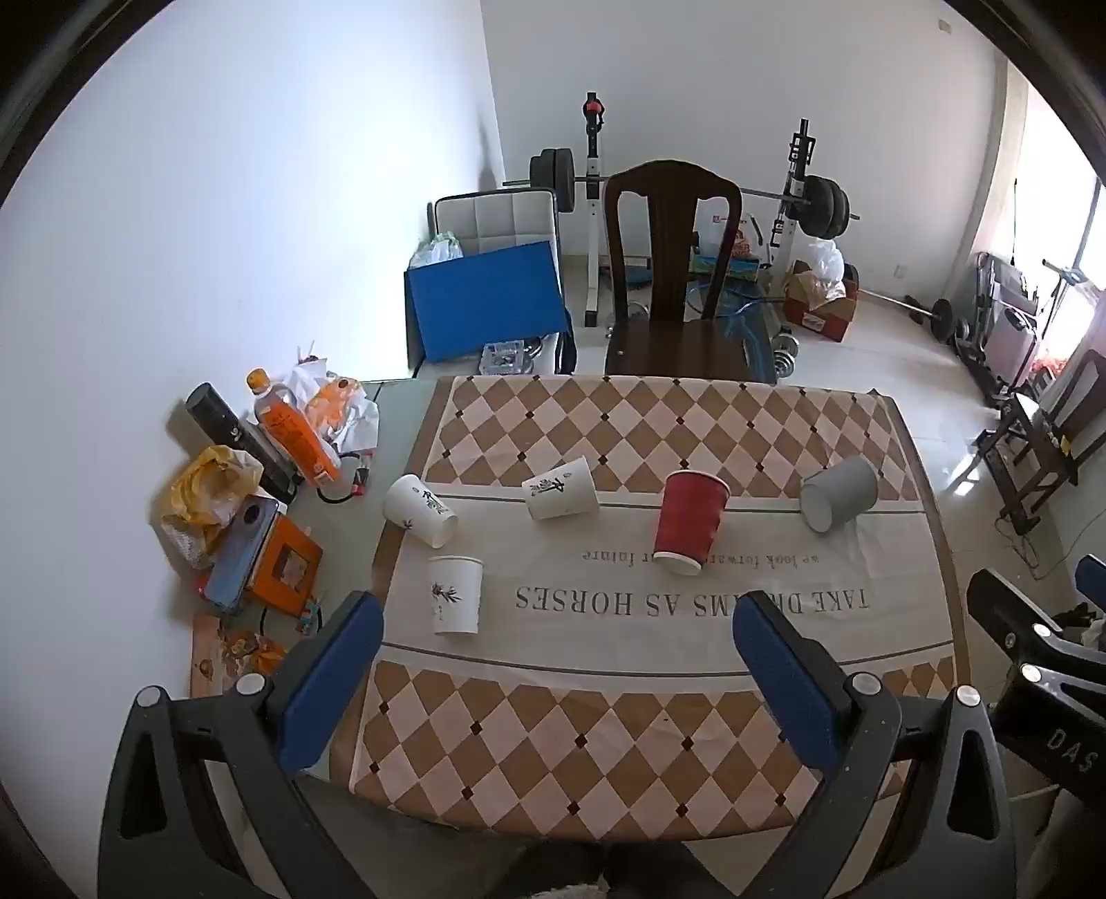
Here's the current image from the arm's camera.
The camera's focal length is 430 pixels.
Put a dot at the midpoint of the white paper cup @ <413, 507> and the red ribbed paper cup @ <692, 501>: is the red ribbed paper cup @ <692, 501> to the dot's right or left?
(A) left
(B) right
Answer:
(B) right
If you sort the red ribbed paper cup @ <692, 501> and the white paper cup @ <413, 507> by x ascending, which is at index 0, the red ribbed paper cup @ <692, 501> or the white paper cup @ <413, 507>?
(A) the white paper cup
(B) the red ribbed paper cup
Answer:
(A) the white paper cup
